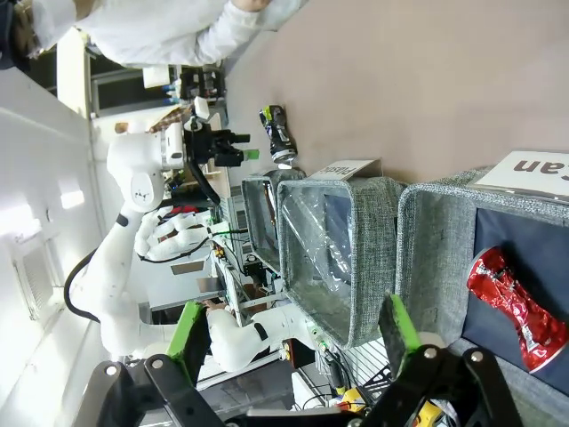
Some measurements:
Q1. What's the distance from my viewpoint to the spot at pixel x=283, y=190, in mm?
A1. 611 mm

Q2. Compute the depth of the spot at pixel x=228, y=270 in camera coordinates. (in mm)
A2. 2332 mm

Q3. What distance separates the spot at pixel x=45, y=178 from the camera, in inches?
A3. 114.0 in

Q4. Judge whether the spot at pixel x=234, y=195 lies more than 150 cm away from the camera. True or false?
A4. True

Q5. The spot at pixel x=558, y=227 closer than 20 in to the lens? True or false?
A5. True

